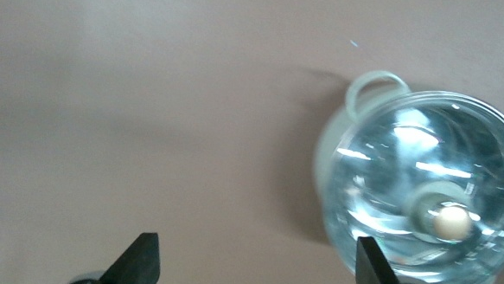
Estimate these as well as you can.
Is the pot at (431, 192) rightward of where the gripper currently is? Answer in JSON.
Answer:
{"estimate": true}
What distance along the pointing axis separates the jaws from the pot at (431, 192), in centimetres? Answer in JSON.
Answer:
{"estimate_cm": 18.5}
